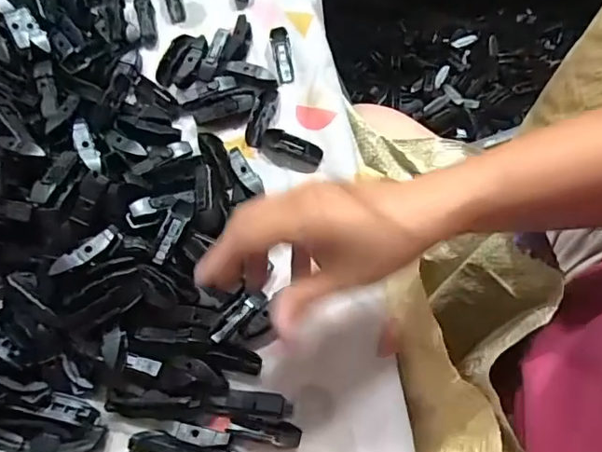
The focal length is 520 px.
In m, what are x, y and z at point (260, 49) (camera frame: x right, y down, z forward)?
(-0.037, -0.162, 0.490)

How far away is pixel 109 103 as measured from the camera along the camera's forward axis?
0.456 meters

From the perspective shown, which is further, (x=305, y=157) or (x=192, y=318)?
(x=305, y=157)

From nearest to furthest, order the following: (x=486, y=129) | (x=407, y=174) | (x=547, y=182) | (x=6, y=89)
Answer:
1. (x=547, y=182)
2. (x=6, y=89)
3. (x=407, y=174)
4. (x=486, y=129)

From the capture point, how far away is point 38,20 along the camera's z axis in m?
0.466

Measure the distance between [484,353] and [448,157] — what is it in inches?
8.39

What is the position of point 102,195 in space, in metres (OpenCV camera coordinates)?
(-0.143, -0.022, 0.382)

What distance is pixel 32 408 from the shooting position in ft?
1.193

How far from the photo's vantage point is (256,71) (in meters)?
0.464

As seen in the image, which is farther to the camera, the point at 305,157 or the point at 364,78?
the point at 364,78

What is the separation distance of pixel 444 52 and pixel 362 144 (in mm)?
499

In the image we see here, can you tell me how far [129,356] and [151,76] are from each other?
252mm

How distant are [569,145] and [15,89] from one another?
415 mm

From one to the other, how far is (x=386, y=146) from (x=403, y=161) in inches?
0.93

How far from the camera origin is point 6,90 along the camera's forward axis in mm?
422

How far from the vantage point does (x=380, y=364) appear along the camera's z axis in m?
0.361

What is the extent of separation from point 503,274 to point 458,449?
162 millimetres

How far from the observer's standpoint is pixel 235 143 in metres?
0.452

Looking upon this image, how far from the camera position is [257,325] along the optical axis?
38.7cm

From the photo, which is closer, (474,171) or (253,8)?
(474,171)

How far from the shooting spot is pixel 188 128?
0.460 m

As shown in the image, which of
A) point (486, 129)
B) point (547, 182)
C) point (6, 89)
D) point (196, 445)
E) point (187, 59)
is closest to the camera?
point (547, 182)

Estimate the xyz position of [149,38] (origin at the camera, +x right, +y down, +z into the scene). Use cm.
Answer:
(-13.9, -17.2, 49.3)
